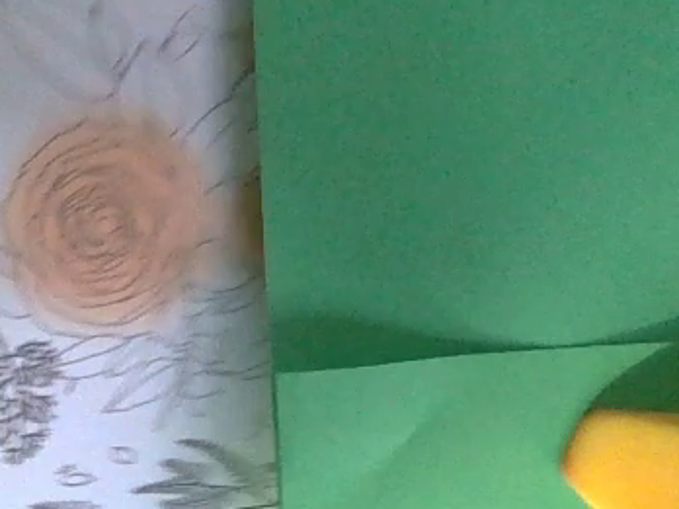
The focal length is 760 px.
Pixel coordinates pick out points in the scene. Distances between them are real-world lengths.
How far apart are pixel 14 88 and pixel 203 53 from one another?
3.9cm

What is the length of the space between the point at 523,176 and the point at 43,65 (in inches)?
3.60

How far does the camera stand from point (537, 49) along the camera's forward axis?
152mm

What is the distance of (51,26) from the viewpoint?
0.13 m

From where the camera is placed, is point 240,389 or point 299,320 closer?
point 299,320

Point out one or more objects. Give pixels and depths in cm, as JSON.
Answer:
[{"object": "triangle", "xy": [451, 467], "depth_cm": 15.0}]

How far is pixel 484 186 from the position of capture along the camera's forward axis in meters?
0.15

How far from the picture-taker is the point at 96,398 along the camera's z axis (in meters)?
0.14

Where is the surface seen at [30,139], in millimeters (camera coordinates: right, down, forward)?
(-54, -20, 131)

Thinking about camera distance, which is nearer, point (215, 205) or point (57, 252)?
point (57, 252)

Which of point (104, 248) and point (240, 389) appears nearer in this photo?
point (104, 248)

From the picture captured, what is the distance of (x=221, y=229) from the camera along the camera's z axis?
0.16m

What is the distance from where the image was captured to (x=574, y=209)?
5.98 inches

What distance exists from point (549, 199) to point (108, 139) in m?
0.09

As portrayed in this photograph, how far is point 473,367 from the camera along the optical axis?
5.88 inches

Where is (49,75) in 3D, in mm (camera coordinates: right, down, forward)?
(-51, -31, 132)

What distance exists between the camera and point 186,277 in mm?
155

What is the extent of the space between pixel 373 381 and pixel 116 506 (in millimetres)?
59
